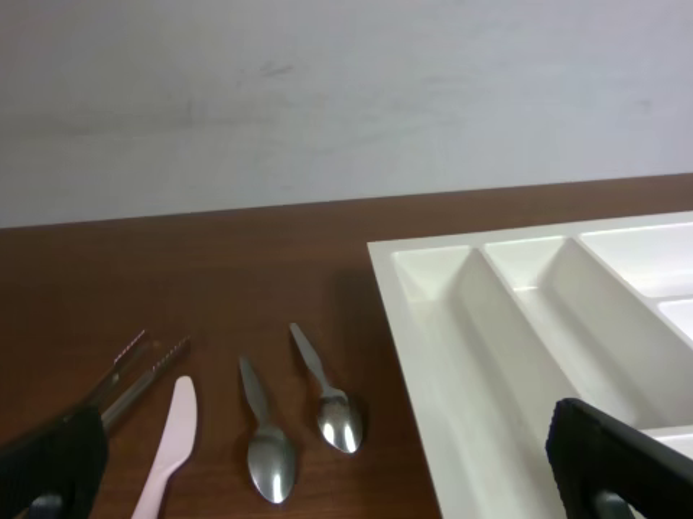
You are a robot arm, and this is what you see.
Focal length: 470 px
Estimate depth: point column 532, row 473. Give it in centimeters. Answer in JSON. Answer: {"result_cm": 27.1}
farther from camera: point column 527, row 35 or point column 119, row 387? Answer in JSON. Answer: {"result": "point column 527, row 35"}
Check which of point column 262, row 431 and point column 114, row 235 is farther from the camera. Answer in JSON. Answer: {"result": "point column 114, row 235"}
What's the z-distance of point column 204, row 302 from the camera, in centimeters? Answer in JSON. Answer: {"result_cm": 43.7}
